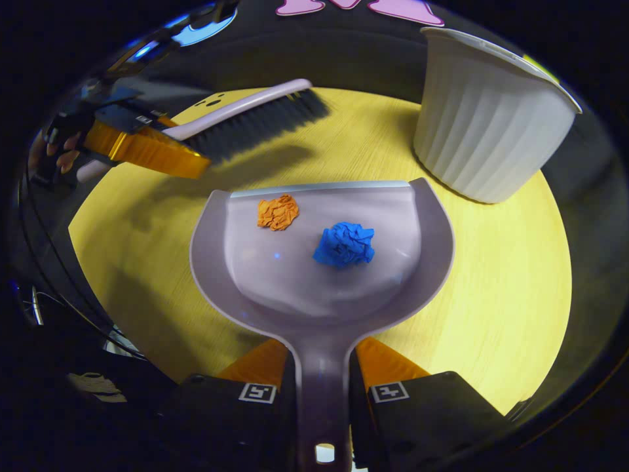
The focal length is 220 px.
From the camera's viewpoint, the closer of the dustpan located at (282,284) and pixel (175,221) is the dustpan located at (282,284).
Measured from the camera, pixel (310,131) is 0.29 metres away.
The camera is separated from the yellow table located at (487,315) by 0.13 metres.
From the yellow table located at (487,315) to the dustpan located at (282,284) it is 0.20 metres.
